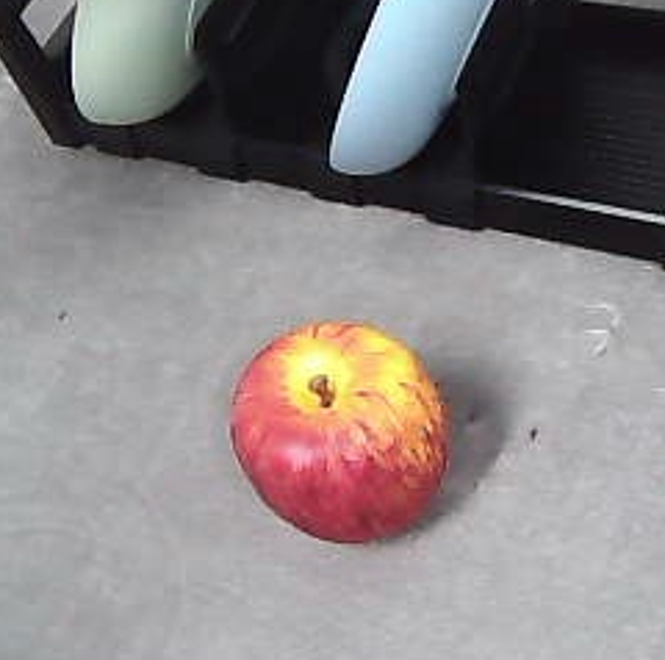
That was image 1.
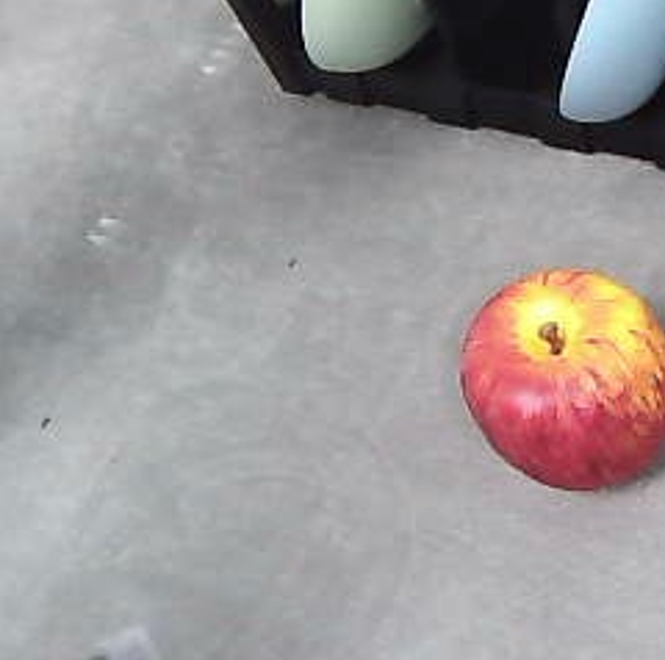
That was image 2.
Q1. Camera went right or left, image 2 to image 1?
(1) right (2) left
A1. (1)

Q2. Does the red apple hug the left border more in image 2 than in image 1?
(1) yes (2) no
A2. (2)

